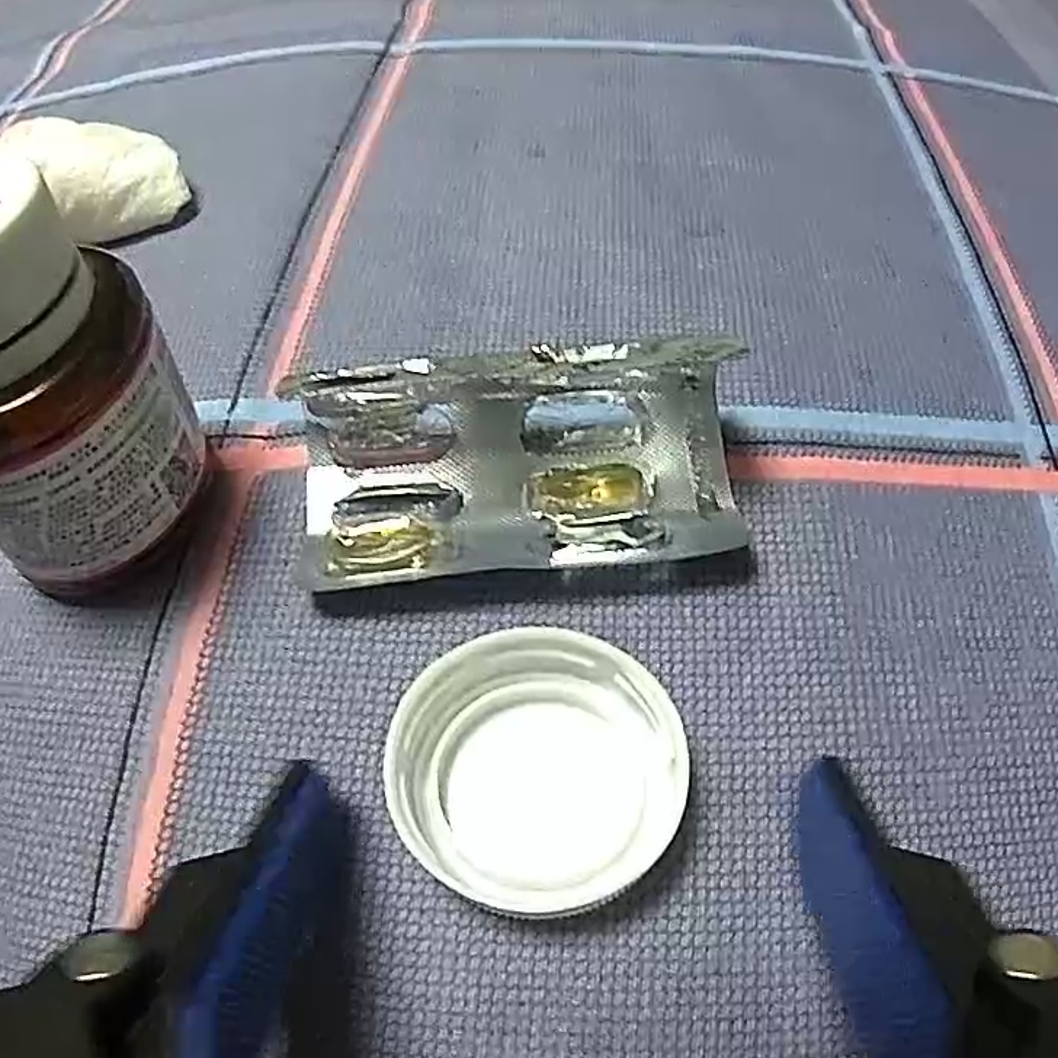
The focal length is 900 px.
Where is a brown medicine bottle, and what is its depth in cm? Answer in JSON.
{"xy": [60, 420], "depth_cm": 11.1}
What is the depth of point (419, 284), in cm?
18.4
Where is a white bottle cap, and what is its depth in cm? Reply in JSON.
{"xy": [539, 784], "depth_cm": 12.1}
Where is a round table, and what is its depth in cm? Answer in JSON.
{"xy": [859, 144], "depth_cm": 21.8}
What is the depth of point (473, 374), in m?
0.15
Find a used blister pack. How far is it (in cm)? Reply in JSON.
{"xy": [518, 471], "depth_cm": 15.3}
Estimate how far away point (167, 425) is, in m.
0.13
